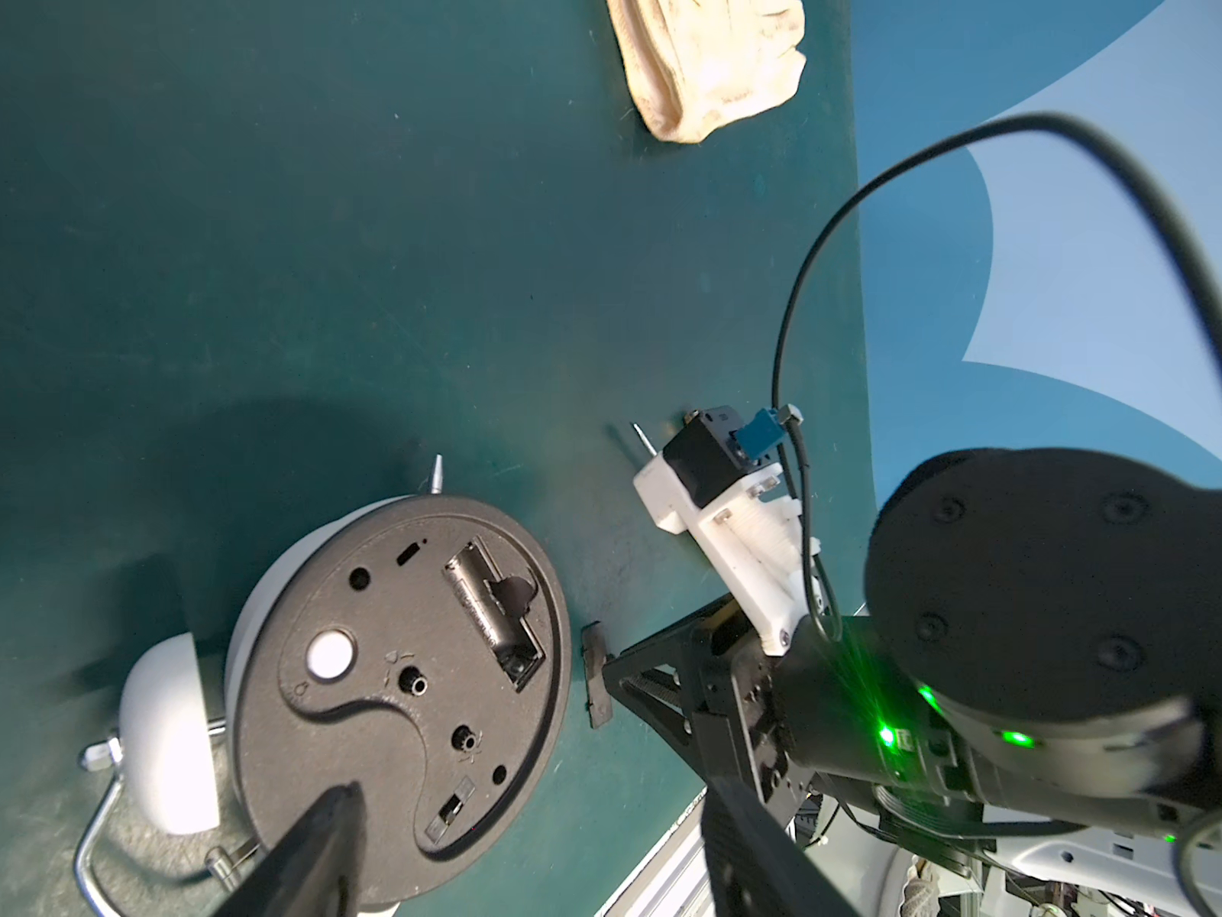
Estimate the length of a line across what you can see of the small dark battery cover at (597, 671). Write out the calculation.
True size ≈ 5.6 cm
Edge pixels: (592, 622), (603, 724)
Apparent size = √((603 − 592)² + (724 − 622)²) = 103 px
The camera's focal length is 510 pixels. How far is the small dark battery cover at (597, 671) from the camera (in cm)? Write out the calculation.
Distance from the camera = focal length × true size ÷ apparent size = 510 × 5.6 ÷ 103 = 27.7 cm
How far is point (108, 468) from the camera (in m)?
0.15
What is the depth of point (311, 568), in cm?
13.2
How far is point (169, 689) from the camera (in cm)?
12.0
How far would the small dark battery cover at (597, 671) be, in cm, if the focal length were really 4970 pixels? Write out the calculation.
Distance from the camera = focal length × true size ÷ apparent size = 4970 × 5.6 ÷ 103 = 270.2 cm
